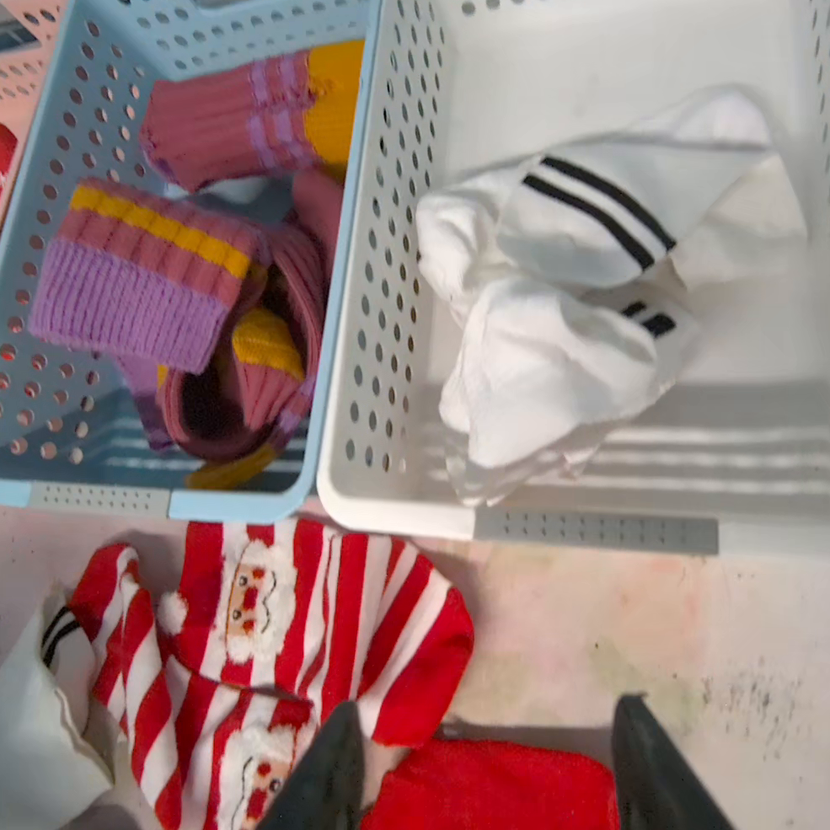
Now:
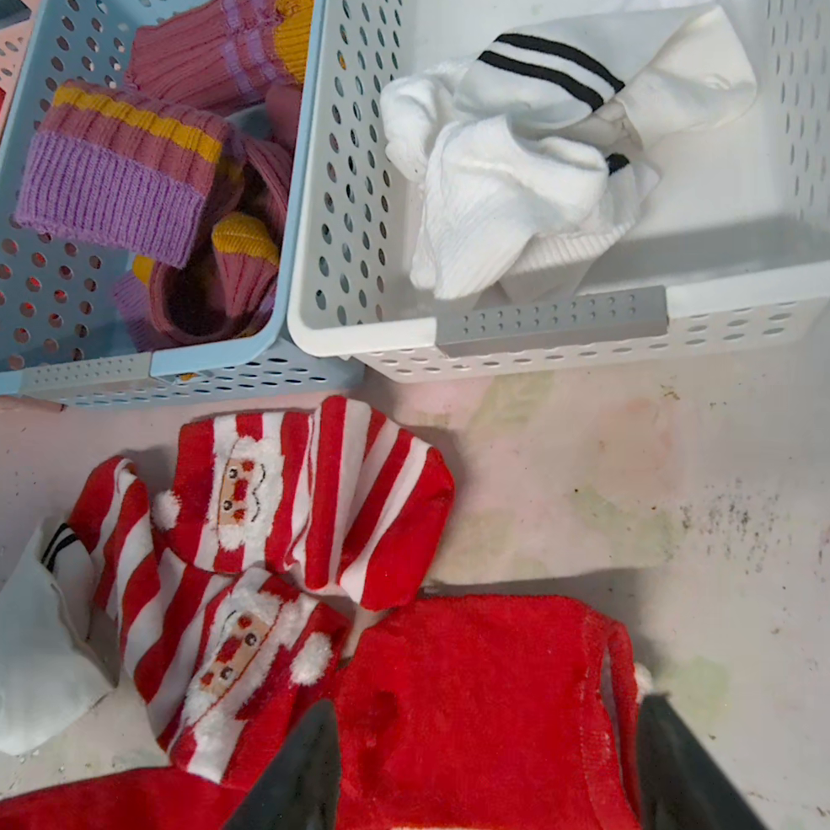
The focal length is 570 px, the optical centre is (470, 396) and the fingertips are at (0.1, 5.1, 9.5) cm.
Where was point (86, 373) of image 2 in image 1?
[99, 501]
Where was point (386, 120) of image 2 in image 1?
[423, 239]
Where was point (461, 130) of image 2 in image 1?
[509, 296]
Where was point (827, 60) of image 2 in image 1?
out of view
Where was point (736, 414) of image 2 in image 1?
[763, 588]
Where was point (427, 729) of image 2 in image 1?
out of view
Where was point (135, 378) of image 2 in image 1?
[151, 515]
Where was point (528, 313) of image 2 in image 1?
[573, 522]
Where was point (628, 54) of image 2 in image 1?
[681, 204]
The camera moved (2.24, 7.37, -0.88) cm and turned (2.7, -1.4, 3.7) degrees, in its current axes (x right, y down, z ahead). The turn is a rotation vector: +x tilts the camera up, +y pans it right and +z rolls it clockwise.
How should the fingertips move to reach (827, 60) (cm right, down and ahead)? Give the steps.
Match in image 1: out of view, so can't triangulate
Estimated depth: about 20.2 cm
Right of the camera: about 12.7 cm
Down from the camera: about -11.2 cm
From the fingertips = (right, down, depth) - fingertips = (12.7, -11.2, 20.2) - (0.1, 5.1, 9.5) = (12.6, -16.3, 10.7) cm
Between the fingers? no
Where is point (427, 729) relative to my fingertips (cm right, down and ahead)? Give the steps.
Match in image 1: out of view, so can't triangulate
Estimated depth: about 23.9 cm
Right of the camera: about -1.8 cm
Down from the camera: about 13.0 cm
From the fingertips = (right, down, depth) - fingertips = (-1.8, 13.0, 23.9) - (0.1, 5.1, 9.5) = (-1.9, 7.9, 14.4) cm
Between the fingers? no
